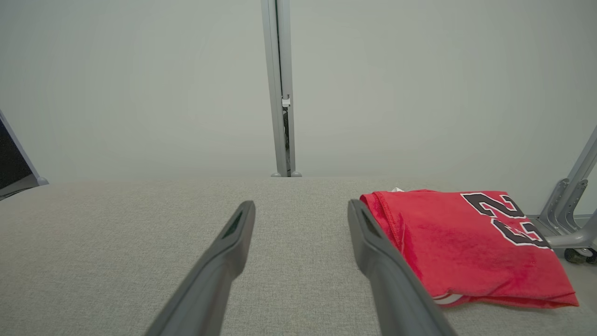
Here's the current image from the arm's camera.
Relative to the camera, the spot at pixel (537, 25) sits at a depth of 576 millimetres.
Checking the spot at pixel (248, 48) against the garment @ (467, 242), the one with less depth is the garment @ (467, 242).
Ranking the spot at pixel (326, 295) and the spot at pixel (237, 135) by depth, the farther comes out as the spot at pixel (237, 135).
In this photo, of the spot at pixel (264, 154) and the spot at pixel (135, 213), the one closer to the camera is the spot at pixel (135, 213).
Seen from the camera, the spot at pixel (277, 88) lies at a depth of 708 millimetres.
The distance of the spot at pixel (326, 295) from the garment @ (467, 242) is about 168 millimetres.
